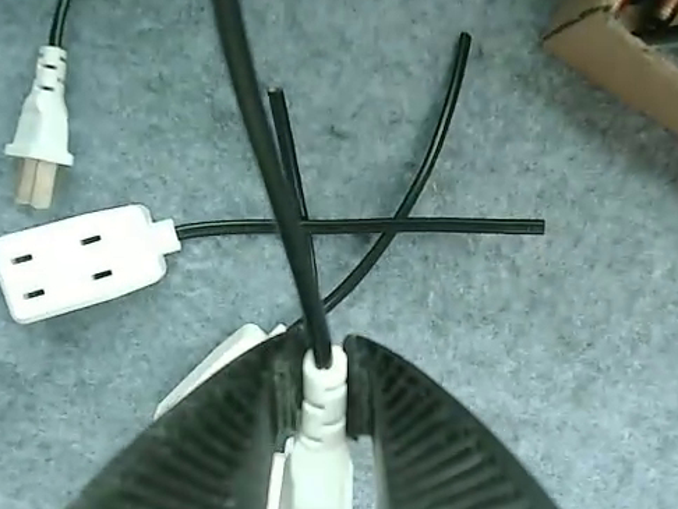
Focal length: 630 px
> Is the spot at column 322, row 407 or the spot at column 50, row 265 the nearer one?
the spot at column 322, row 407
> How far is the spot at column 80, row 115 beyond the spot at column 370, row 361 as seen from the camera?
109 millimeters
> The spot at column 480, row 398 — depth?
243 millimeters
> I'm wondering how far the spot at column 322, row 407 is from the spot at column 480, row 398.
144 millimeters
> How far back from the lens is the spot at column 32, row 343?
232 millimeters
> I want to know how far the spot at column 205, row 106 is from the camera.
226 millimeters
